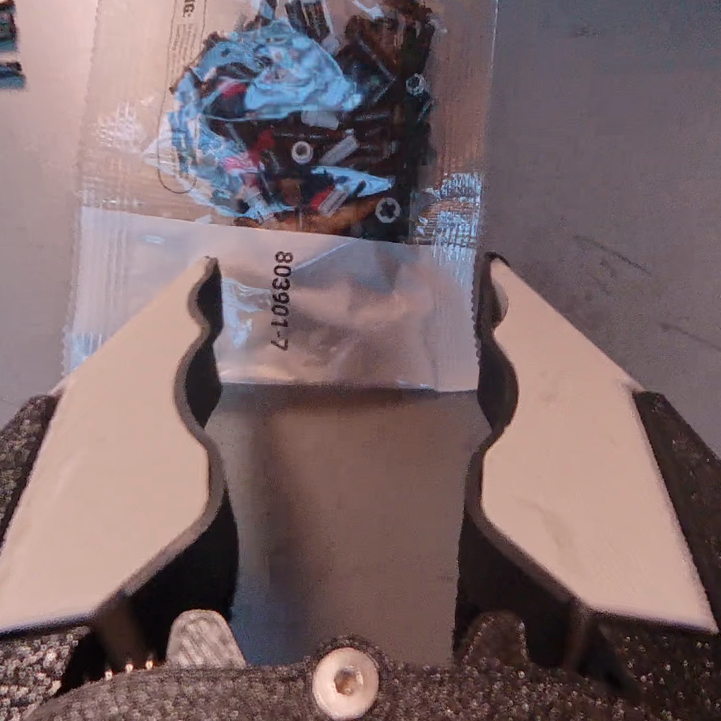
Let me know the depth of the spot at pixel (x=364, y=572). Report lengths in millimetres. 160 mm
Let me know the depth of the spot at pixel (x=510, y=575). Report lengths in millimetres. 72 mm
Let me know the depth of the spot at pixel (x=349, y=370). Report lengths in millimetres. 172 mm
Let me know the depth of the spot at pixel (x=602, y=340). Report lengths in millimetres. 187 mm
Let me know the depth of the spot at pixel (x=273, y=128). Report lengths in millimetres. 166 mm
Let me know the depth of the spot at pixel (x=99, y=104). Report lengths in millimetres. 187 mm
